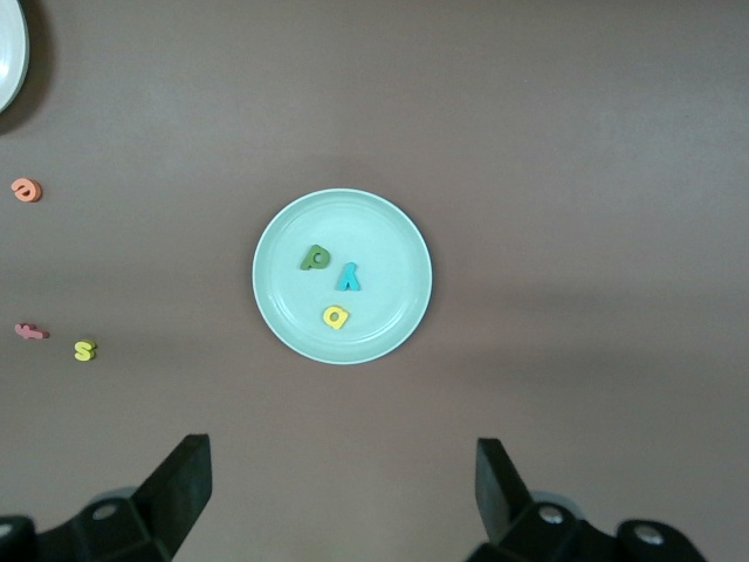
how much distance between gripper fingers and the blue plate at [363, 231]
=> About 36.4 centimetres.
